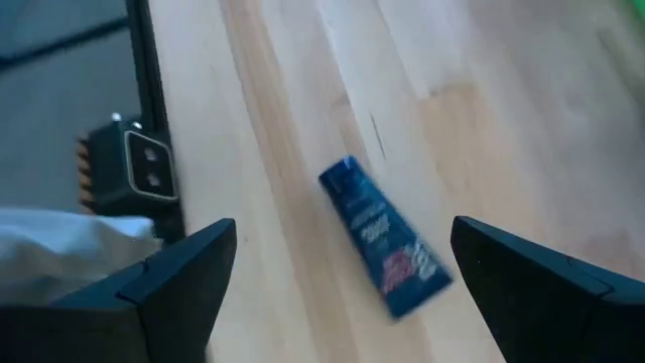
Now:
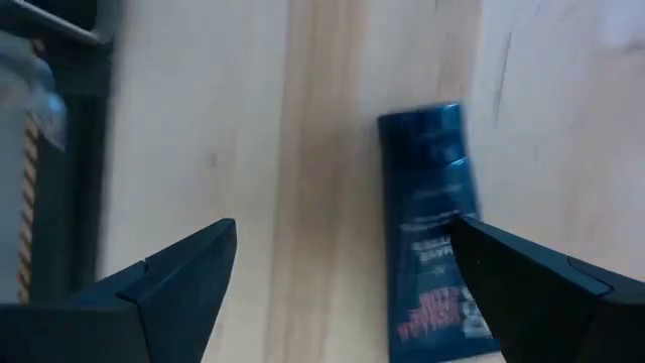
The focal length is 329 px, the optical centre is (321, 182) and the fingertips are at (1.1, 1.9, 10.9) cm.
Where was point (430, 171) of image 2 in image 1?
[350, 191]
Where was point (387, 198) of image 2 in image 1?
[341, 216]
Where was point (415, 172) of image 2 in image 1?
[344, 195]
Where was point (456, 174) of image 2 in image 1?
[366, 189]
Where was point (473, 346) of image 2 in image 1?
[431, 283]
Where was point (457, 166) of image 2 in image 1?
[364, 185]
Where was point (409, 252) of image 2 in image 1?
[365, 239]
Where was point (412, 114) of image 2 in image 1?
[332, 169]
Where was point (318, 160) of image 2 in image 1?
[301, 215]
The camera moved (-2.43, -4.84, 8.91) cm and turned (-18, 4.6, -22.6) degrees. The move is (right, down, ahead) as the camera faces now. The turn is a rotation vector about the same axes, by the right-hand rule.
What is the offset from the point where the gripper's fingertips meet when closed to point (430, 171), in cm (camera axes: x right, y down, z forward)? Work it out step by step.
Match in image 1: (350, 191)
Lens distortion: small
Corrected for the turn = (350, 191) rotated by (18, -4.6, 22.6) degrees = (339, 94)
Parallax in x = 339 - 430 = -91 px
Pixels from centre = 339 - 321 = 18 px
Depth = (focal length * move right - pixels from centre * move ahead) / parallax = (329 * (-2.43) - 18 * 8.91) / (-91) = (-799.47 - 160.38) / (-91) = -959.85 / (-91) = 10.5 cm
Right of the camera = (x - centre x) * depth / focal length = (430 - 321) * 10.5 / 329 = 3.5 cm
Down from the camera = (y - centre y) * depth / focal length = (171 - 182) * 10.5 / 329 = -0.4 cm
From the fingertips = (right, down, depth) - fingertips = (3.5, -0.4, 10.5) - (1.1, 1.9, 10.9) = (2.4, -2.3, -0.4) cm
Would the fingertips close on that exact spot? no
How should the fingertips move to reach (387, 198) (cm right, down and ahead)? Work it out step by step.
Match in image 1: (341, 216)
Lens distortion: small
Corrected for the turn = (341, 216) rotated by (18, -4.6, 22.6) degrees = (321, 114)
Parallax in y = 114 - 198 = -84 px
Pixels from centre = 114 - 182 = -68 px
Depth = (focal length * move down - pixels from centre * move ahead) / parallax = (329 * (-4.84) - (-68) * 8.91) / (-84) = (-1592.36 - (-605.88)) / (-84) = -986.48 / (-84) = 11.7 cm
Right of the camera = (x - centre x) * depth / focal length = (387 - 321) * 11.7 / 329 = 2.3 cm
Down from the camera = (y - centre y) * depth / focal length = (198 - 182) * 11.7 / 329 = 0.6 cm
From the fingertips = (right, down, depth) - fingertips = (2.3, 0.6, 11.7) - (1.1, 1.9, 10.9) = (1.2, -1.3, 0.8) cm
Would the fingertips close on that exact spot? maybe
